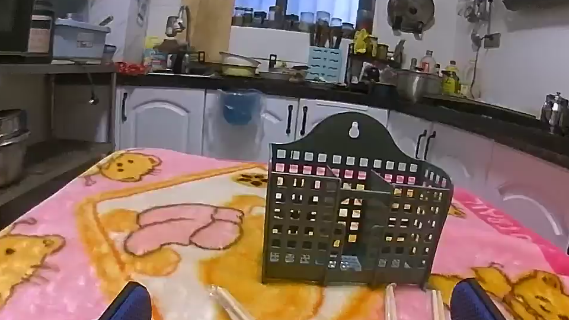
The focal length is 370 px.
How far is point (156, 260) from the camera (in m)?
0.345
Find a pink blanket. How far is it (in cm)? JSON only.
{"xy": [168, 221], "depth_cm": 44.0}
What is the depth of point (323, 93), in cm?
155.0
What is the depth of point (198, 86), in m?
1.505
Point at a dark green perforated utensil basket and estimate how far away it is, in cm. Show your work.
Location: (355, 210)
Edge pixels: (354, 283), (363, 113)
Span in the image = √((363 - 354)² + (283 - 113)²) = 170 px
True span ≈ 17.4 cm
Distance = focal length × true span / span in the image = 370 × 17.4 / 170 = 37.9 cm
